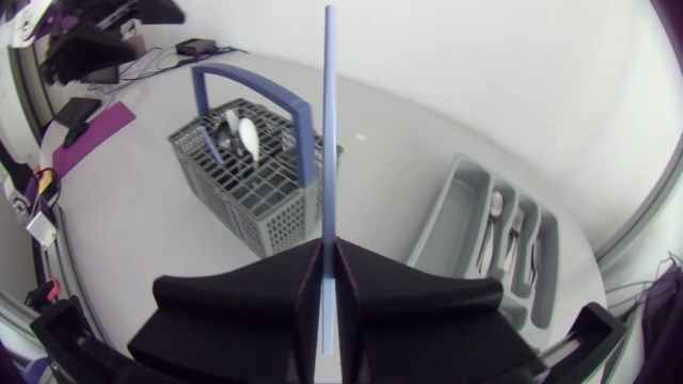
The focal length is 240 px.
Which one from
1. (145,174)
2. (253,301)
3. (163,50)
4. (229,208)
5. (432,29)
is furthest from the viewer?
(163,50)

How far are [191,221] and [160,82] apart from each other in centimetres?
71.5

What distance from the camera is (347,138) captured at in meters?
0.524

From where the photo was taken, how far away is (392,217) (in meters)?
0.388

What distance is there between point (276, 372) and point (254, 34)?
42.39 inches

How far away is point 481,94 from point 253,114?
593 mm

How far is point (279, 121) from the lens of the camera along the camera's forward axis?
0.337 meters

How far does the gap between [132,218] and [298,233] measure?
0.312 m

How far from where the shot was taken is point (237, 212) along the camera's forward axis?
256 millimetres

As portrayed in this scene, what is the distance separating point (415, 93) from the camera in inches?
26.47

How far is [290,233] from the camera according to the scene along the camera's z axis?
29.4cm

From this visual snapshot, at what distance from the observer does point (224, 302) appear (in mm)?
39

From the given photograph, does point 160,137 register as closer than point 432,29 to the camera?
Yes

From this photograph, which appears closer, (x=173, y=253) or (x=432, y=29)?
(x=173, y=253)

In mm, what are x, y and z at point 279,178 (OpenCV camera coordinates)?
(-59, -1, 267)

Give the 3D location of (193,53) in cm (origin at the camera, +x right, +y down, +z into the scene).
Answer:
(-63.1, -57.4, 86.7)

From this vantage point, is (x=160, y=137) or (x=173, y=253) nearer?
(x=173, y=253)

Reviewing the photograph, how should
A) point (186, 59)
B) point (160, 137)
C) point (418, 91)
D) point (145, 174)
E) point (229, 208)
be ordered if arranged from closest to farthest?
1. point (229, 208)
2. point (145, 174)
3. point (160, 137)
4. point (418, 91)
5. point (186, 59)

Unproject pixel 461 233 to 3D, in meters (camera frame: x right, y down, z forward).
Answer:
(0.226, 0.093, 0.373)

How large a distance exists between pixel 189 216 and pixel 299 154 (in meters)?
0.249

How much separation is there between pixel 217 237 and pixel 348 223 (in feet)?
0.669

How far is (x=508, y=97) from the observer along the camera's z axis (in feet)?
1.669

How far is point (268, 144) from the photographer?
297 millimetres
